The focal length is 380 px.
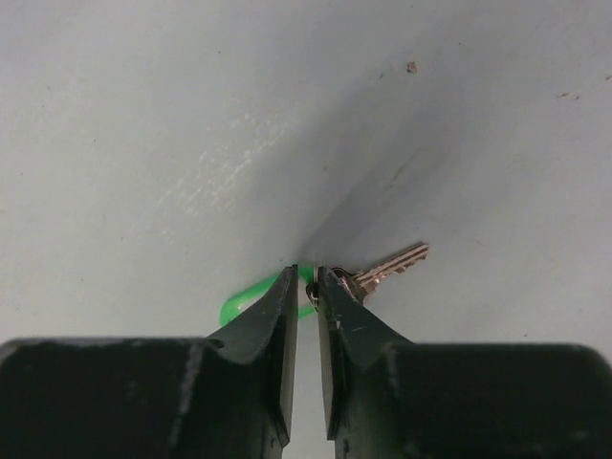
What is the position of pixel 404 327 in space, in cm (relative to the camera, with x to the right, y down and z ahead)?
(4.2, 4.2, 16.5)

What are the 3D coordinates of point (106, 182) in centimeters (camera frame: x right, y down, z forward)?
(-7.9, -1.9, 14.4)

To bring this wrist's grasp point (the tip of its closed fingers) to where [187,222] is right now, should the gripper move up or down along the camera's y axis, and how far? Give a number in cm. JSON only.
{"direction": "up", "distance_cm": 2.1}

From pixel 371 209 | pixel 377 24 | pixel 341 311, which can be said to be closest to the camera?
pixel 341 311

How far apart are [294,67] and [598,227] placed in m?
0.14

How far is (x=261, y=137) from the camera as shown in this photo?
0.455 feet

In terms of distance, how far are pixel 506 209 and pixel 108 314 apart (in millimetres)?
173

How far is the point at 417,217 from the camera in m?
0.15

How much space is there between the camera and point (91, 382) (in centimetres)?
3.2

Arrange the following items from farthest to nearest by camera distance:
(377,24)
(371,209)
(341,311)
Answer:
(371,209) > (377,24) > (341,311)

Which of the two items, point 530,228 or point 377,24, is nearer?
point 377,24

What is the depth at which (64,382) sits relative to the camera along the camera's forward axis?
1.27 inches

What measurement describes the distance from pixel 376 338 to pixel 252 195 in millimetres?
84

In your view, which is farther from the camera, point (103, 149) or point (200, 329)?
point (200, 329)

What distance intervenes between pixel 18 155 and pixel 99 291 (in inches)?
2.41

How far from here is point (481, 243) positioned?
152 millimetres

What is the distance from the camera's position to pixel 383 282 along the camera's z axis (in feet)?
0.52

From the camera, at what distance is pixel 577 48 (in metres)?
0.13

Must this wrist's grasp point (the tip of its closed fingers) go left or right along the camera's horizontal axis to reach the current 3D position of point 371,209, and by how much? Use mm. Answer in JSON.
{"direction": "right", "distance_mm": 25}

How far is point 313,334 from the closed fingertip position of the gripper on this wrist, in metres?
0.03

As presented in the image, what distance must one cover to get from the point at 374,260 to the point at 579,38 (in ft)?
0.35

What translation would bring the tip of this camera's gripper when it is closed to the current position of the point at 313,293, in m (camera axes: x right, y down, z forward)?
(0.002, 0.009, 0.007)

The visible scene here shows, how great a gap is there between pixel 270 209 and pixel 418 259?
0.06 meters

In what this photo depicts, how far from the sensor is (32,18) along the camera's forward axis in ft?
0.41

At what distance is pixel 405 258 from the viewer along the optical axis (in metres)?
0.15

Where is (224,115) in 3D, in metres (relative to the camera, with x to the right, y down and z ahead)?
(-0.031, -0.043, 0.136)

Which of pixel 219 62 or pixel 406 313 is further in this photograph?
pixel 406 313
